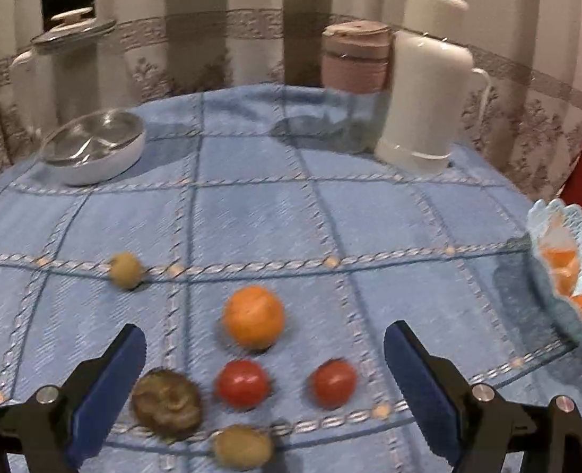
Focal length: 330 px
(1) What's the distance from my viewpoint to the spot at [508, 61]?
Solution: 57.8 cm.
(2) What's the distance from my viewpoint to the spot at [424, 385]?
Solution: 8.3 cm.
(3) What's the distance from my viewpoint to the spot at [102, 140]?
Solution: 35.3 cm.
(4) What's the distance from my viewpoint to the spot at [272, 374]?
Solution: 19.2 cm.
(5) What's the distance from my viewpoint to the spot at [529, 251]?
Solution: 30.7 cm.
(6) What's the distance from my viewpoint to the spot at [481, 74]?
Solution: 35.2 cm.
